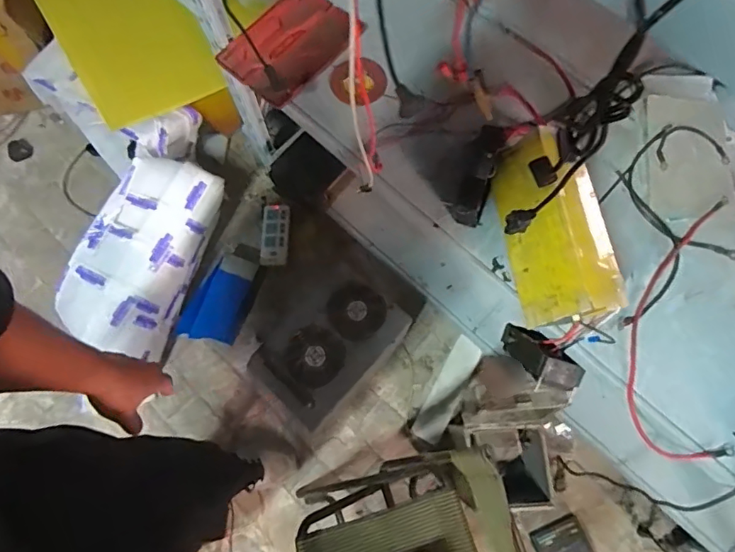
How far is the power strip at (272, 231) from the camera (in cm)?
149.6
